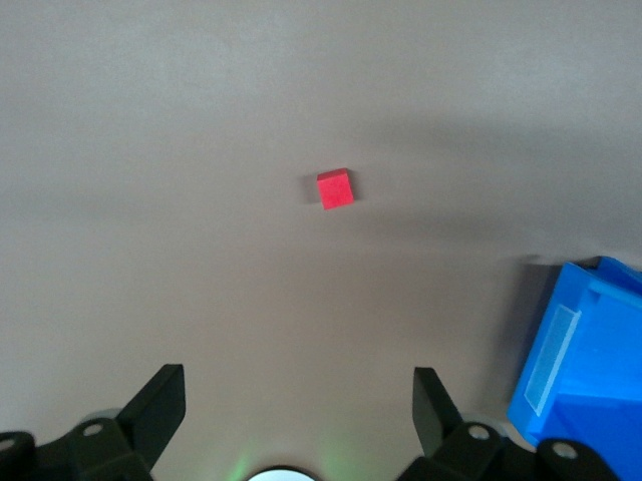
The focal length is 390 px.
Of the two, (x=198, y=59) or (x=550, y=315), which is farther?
(x=550, y=315)

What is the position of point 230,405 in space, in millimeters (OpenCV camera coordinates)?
(-139, 239, 575)

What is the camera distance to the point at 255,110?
42.4 cm

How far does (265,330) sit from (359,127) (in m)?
0.289

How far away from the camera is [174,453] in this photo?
61.4cm

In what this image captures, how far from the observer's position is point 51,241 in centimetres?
48.5

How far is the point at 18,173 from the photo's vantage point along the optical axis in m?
0.455

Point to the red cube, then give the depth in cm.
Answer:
(335, 189), 42.9 cm

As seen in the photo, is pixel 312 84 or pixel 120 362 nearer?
pixel 312 84

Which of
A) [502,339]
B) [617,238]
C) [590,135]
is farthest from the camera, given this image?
[502,339]

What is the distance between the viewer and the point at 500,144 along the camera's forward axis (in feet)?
1.421

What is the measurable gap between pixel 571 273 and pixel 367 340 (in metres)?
0.259

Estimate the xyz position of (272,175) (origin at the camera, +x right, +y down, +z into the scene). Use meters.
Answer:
(-0.060, -0.080, 0.450)

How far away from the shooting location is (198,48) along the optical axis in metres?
0.403

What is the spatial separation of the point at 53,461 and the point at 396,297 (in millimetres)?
435

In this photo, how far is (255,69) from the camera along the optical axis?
0.409m

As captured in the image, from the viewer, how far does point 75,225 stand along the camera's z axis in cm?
47.7

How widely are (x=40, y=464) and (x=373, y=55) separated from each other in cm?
41.5
